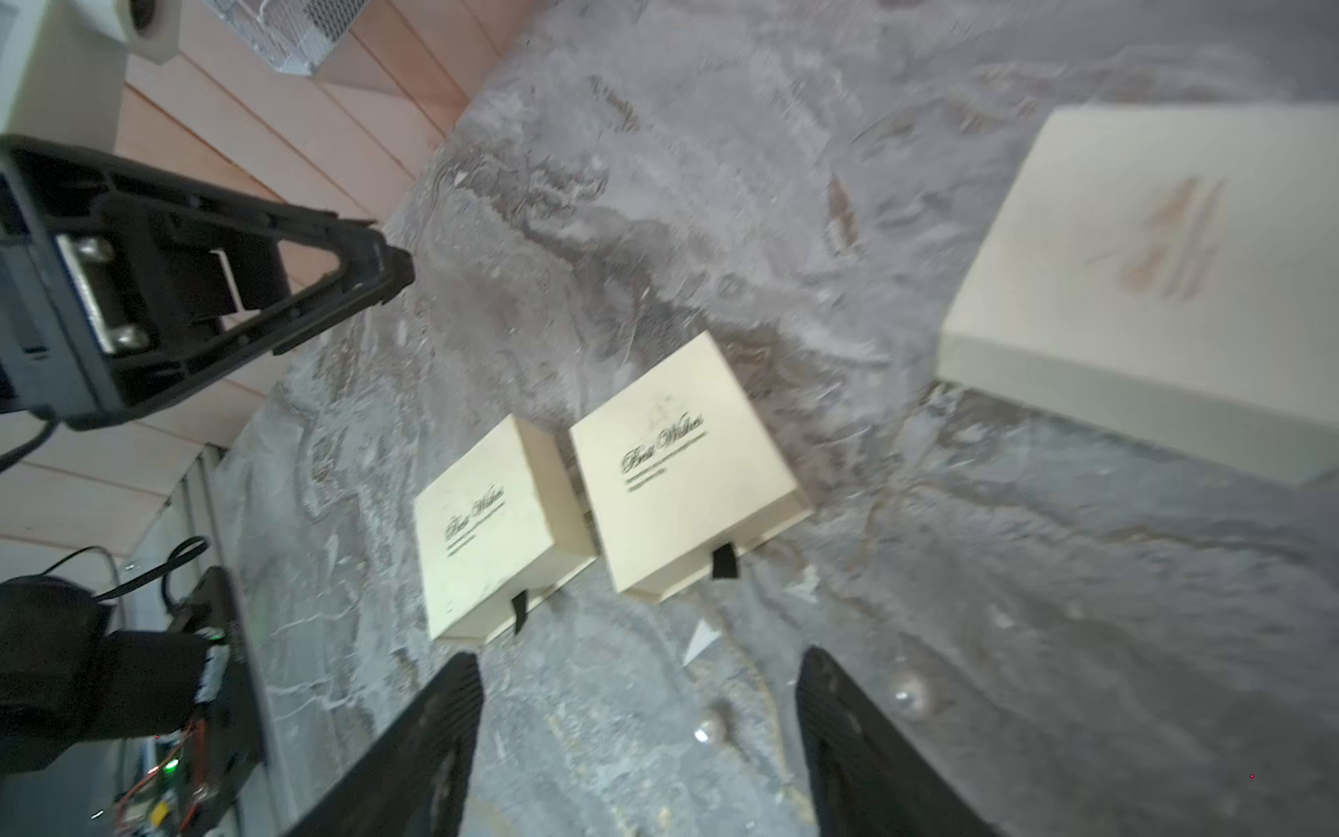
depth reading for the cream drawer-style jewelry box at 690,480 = 188 mm
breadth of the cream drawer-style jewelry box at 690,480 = 78 mm
